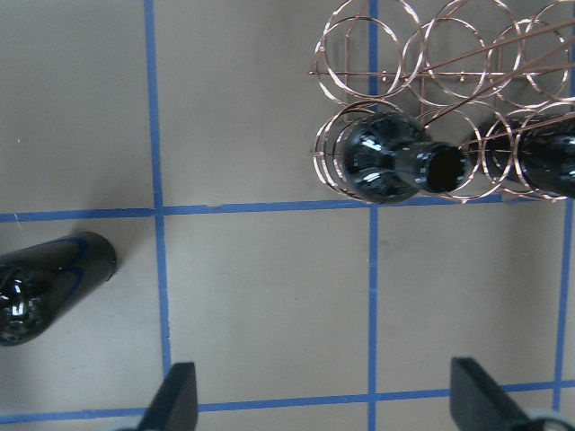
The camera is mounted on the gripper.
[INFO] the wine bottle near (45, 277) lateral offset relative to the gripper: 20.3 cm left
[INFO] the wine bottle near (45, 277) approach depth from the gripper tips: 16.4 cm
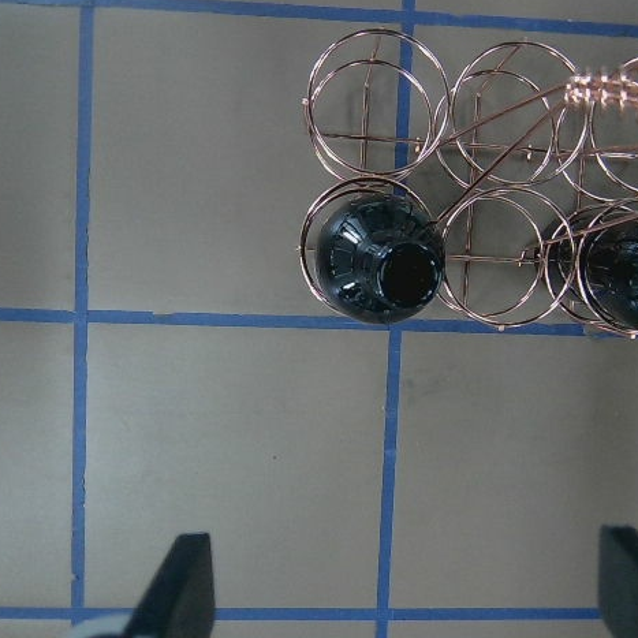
[INFO] the wine bottle near (380, 254) lateral offset relative to the gripper: 0.2 cm left
[INFO] the wine bottle near (380, 254) approach depth from the gripper tips: 9.5 cm
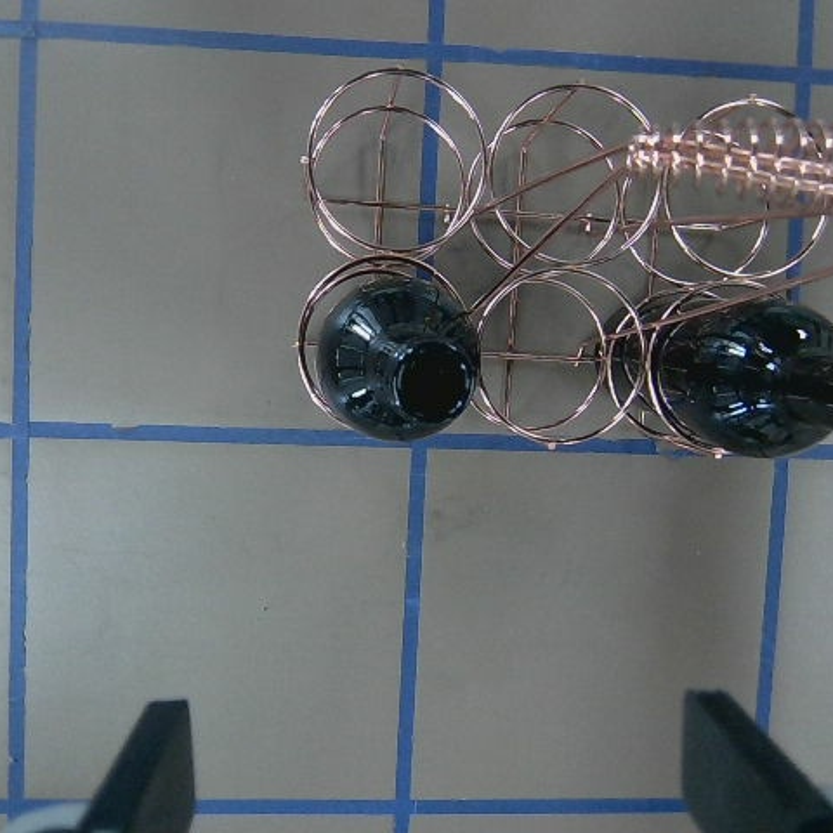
[INFO] the wine bottle near (377, 328) lateral offset relative to the gripper: 1.0 cm left
[INFO] the wine bottle near (377, 328) approach depth from the gripper tips: 17.3 cm
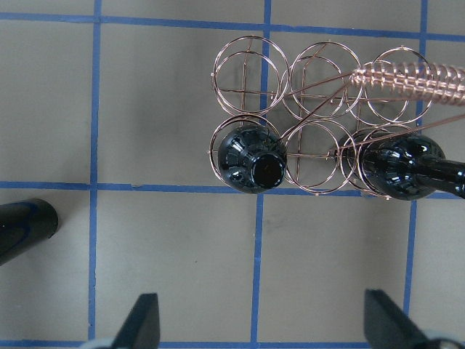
[INFO] the wine bottle near (241, 148) lateral offset relative to the gripper: 0.5 cm left
[INFO] the wine bottle near (241, 148) approach depth from the gripper tips: 16.8 cm
